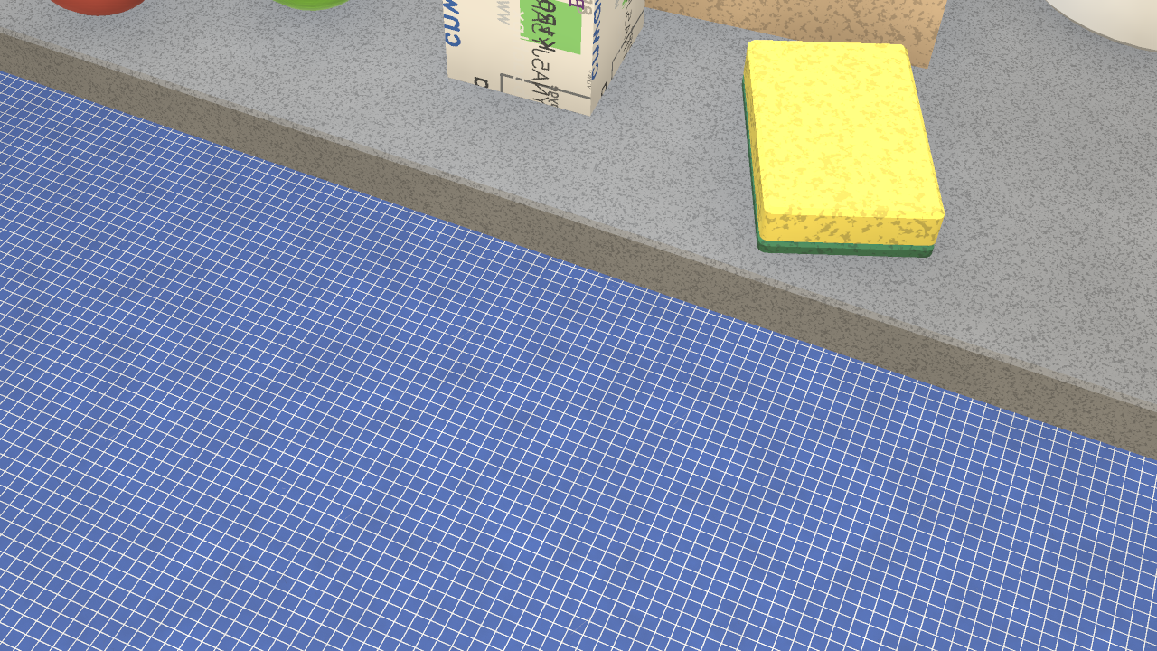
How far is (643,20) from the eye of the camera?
0.620 meters

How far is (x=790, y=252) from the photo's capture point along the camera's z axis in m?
0.528

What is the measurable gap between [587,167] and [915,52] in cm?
17.0

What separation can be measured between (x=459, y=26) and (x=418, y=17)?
0.062m

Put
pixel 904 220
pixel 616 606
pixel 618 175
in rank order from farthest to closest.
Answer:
1. pixel 616 606
2. pixel 618 175
3. pixel 904 220

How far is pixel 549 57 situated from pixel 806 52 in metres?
0.114

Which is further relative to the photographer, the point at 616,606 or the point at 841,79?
the point at 616,606

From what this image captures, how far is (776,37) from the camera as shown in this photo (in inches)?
24.48

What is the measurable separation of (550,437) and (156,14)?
98.2cm

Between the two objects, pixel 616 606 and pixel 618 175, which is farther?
pixel 616 606

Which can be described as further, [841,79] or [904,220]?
[841,79]

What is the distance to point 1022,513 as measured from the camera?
4.902 ft

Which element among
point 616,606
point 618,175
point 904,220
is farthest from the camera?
point 616,606

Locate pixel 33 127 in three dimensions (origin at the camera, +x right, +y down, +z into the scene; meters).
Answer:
(-0.788, -0.286, 1.881)

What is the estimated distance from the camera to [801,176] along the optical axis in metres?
0.522

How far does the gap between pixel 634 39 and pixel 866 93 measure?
0.119 metres

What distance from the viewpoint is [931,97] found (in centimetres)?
59.6

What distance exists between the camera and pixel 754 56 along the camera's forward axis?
572mm

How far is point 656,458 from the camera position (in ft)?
5.024

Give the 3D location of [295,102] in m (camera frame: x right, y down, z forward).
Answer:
(-0.127, -0.100, 0.583)

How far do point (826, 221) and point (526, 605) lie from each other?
96.6cm

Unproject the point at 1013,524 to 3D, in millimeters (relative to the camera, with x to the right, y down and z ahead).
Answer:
(497, 228, 1484)

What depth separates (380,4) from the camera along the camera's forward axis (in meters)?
0.631
